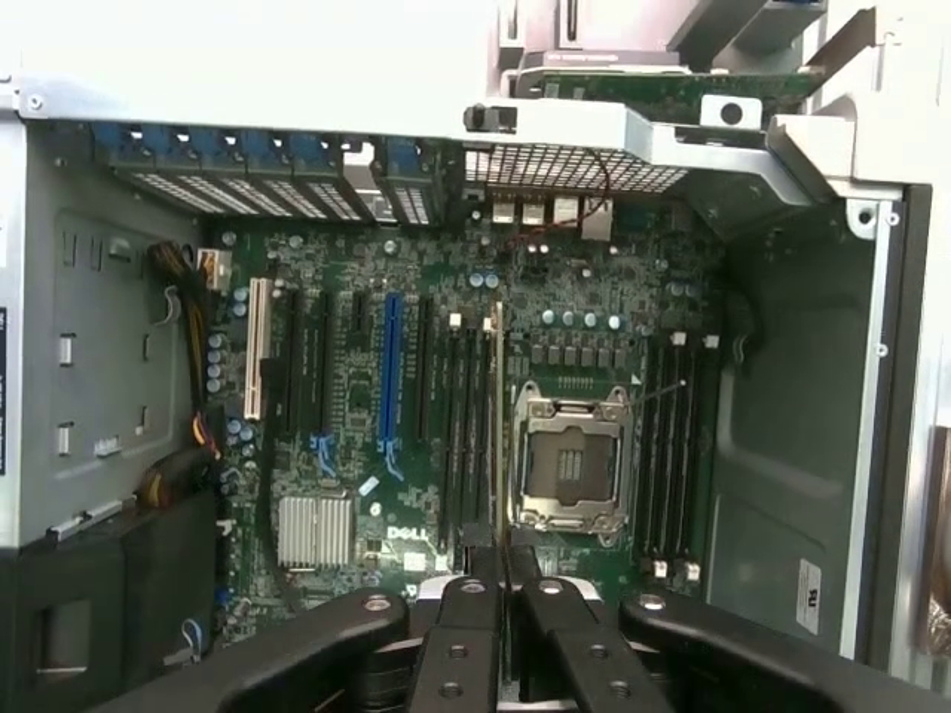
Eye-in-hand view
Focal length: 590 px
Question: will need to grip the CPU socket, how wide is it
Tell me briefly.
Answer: The CPU socket: about 7.4 centimeters.

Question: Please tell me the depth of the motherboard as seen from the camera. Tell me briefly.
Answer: Looks like 37.0 centimeters.

